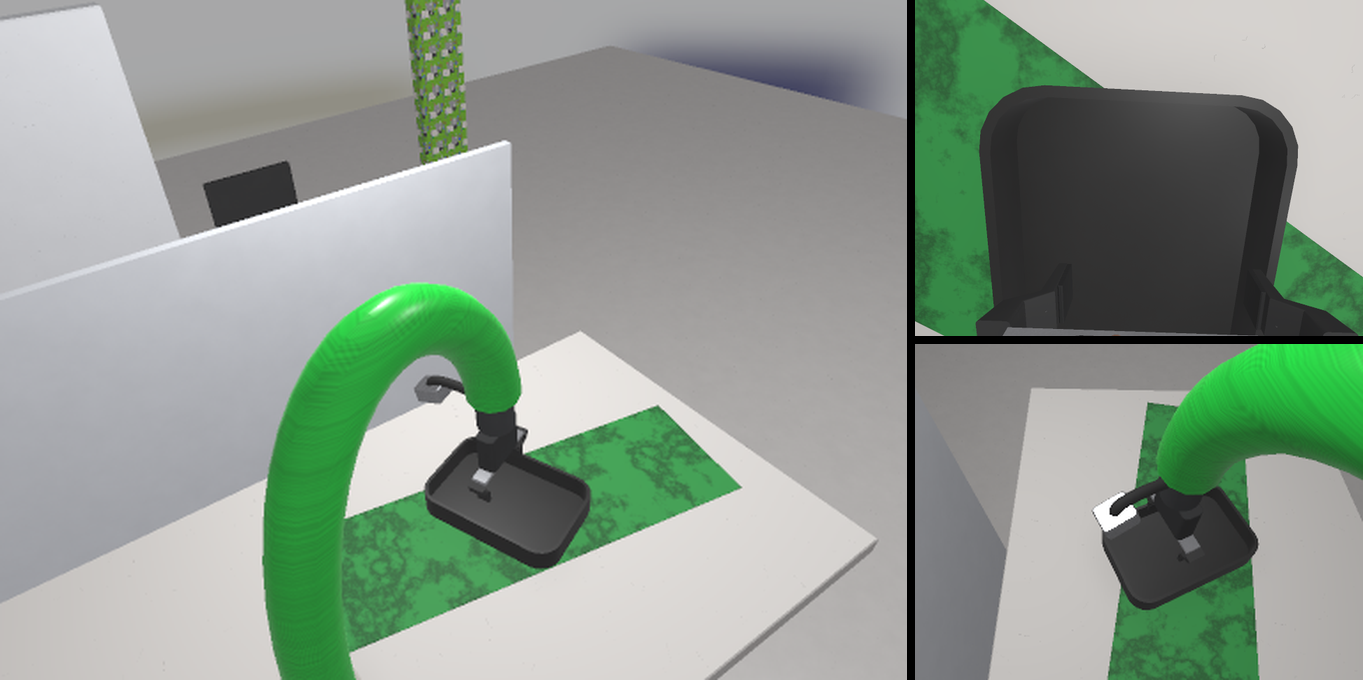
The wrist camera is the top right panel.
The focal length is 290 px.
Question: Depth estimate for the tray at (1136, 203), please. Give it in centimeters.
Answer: 17.6 cm.

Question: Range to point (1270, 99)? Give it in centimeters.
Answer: 16.5 cm.

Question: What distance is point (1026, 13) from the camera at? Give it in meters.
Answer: 0.152 m.

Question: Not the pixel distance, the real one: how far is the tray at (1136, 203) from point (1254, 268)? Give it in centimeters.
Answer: 7.8 cm.

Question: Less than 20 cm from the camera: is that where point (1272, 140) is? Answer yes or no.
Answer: Yes.

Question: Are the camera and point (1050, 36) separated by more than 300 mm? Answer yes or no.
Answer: No.

